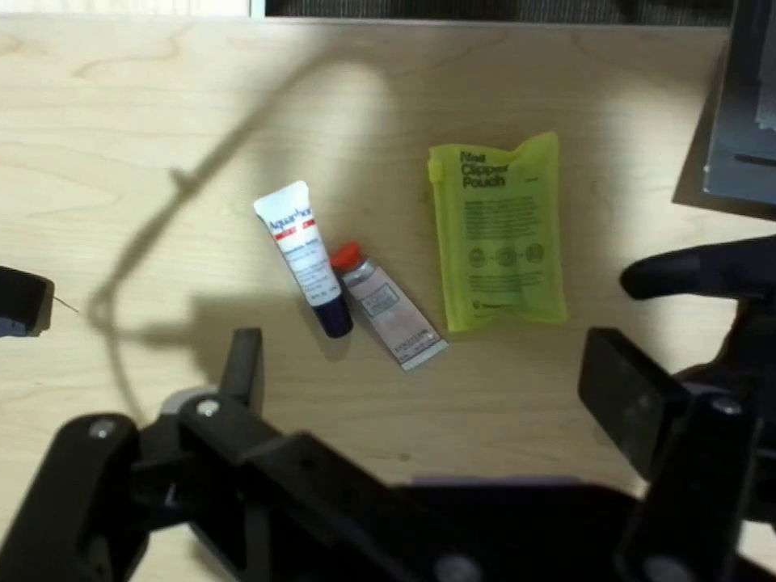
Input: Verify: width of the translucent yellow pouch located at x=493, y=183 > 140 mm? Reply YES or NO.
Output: NO
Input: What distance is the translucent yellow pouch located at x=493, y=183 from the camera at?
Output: 28.5 cm from the camera.
